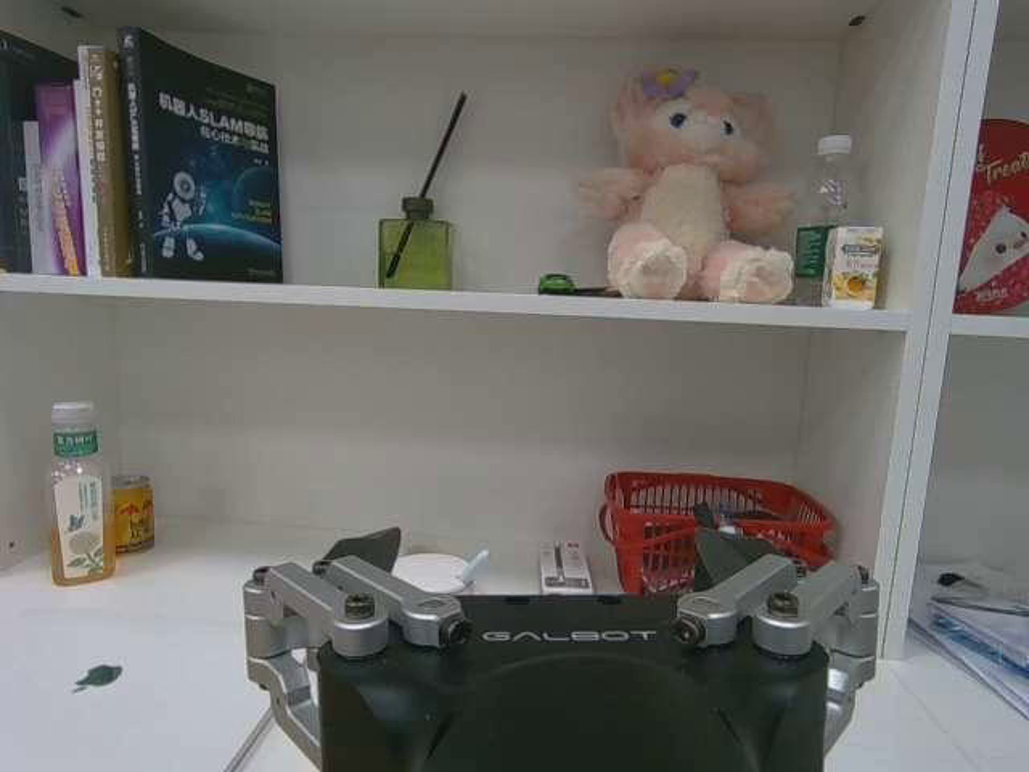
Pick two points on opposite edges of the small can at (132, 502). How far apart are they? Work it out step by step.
True size ≈ 9.2 cm
Opposite edges: (131, 475), (136, 551)
Size in the image = √((136 - 131)² + (551 - 475)²) = 76 px
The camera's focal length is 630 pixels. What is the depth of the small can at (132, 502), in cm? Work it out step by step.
Distance = focal length × true size / size in the image = 630 × 9.2 / 76 = 76.3 cm
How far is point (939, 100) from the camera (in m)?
0.533
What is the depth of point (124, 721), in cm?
46.0
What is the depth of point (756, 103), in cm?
71.9
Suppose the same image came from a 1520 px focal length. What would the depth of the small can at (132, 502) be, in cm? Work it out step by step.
Distance = focal length × true size / size in the image = 1520 × 9.2 / 76 = 184.0 cm
